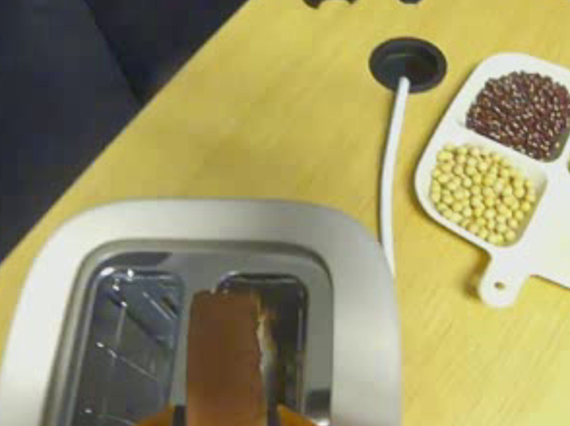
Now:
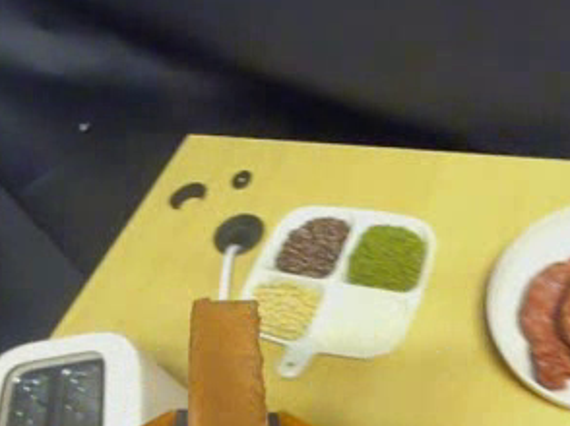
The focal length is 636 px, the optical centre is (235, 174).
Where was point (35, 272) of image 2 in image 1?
[69, 54]
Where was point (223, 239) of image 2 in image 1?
[386, 65]
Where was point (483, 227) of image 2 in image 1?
out of view
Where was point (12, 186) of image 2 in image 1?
out of view
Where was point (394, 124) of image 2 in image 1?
out of view
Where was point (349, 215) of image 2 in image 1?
out of view
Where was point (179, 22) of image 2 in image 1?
out of view
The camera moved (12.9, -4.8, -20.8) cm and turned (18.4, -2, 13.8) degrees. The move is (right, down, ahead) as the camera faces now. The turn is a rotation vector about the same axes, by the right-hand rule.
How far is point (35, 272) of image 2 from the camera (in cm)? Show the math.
Same point in image 1: (69, 54)
Lens distortion: too large to triangulate
Depth: about 101.1 cm
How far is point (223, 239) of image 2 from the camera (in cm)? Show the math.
Same point in image 1: (386, 65)
Lens distortion: too large to triangulate
Depth: about 65.3 cm
